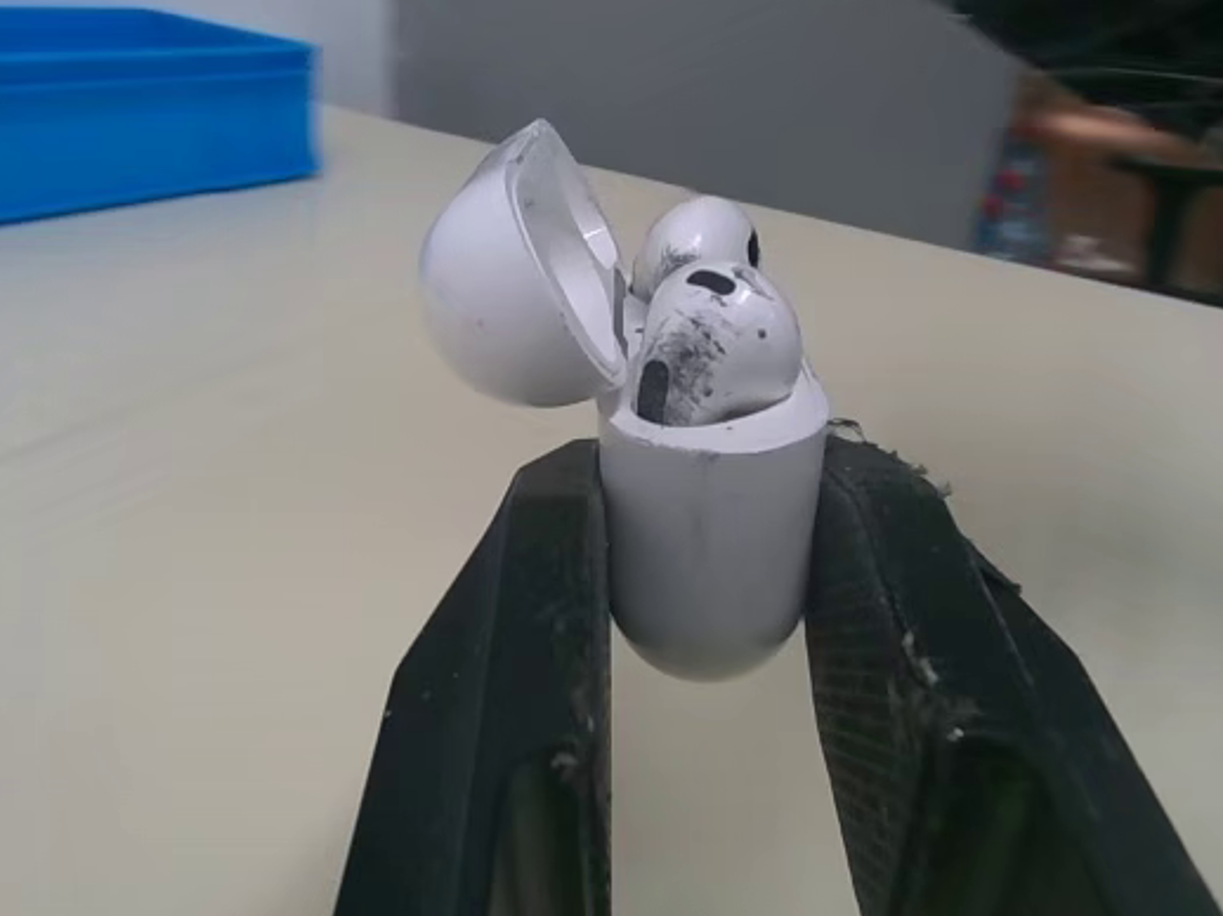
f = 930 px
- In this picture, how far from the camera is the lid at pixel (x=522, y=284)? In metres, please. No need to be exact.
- ~0.07 m
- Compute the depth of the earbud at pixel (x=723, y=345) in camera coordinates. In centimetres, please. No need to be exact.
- ~8 cm
